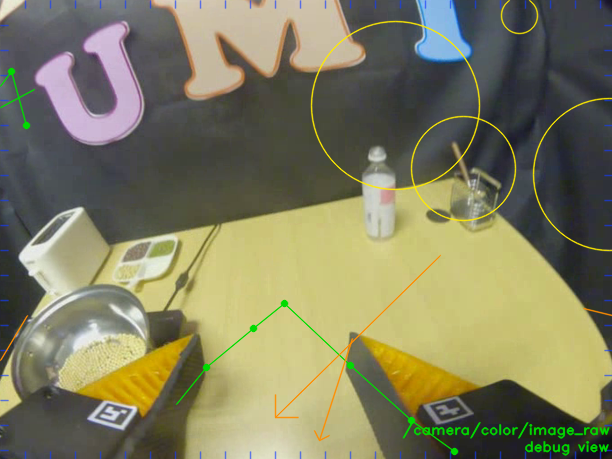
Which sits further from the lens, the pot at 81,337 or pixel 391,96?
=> pixel 391,96
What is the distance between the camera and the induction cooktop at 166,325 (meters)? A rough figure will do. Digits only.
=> 0.38
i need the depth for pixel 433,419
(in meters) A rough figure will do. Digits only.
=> 0.07
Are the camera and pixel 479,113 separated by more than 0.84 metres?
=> No
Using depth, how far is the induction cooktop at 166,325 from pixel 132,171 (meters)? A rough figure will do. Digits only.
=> 0.41
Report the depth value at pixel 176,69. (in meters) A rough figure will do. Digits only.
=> 0.44
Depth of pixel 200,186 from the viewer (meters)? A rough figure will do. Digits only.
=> 0.61
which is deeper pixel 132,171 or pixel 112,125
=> pixel 132,171
